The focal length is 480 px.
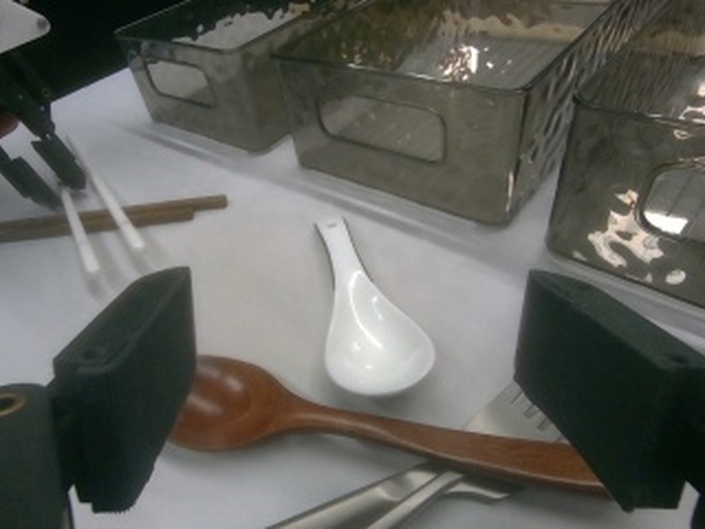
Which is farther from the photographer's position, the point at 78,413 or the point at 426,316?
the point at 426,316

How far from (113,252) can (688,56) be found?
408 mm

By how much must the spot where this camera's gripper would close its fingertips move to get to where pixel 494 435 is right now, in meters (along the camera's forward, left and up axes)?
(0.050, -0.047, -0.050)

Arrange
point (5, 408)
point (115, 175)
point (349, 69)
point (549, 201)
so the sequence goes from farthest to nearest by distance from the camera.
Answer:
point (115, 175) > point (549, 201) > point (349, 69) > point (5, 408)

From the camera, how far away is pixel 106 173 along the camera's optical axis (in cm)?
35.7

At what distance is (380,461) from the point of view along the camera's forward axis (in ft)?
0.573

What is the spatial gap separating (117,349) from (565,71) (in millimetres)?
238

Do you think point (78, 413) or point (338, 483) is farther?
point (338, 483)

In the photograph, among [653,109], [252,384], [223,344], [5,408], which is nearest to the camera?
[5,408]

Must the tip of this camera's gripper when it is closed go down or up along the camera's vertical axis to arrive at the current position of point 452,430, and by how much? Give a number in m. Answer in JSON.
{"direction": "down", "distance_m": 0.049}

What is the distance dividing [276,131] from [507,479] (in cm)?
27.5

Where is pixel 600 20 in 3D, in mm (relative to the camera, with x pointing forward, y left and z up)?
(249, -123, 122)

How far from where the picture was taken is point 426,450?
15.9 cm

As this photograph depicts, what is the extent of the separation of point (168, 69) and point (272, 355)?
0.254 m

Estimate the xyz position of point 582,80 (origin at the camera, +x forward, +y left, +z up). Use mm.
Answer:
(262, -121, 97)

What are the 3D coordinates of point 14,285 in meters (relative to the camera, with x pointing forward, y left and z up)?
(0.271, 0.204, -0.013)

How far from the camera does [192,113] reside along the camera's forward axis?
1.202ft

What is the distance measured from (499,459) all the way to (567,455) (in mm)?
21

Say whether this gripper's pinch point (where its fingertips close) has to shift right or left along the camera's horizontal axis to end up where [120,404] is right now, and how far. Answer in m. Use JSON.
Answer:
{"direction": "left", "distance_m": 0.031}

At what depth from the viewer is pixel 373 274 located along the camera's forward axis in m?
0.246

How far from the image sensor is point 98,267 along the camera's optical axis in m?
0.275

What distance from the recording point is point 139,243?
11.23 inches

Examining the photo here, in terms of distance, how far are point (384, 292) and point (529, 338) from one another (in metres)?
0.142

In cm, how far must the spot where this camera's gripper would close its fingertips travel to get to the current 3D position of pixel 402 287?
12.7

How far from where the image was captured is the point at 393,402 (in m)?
0.191

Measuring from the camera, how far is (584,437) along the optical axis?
82mm

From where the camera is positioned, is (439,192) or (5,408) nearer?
(5,408)
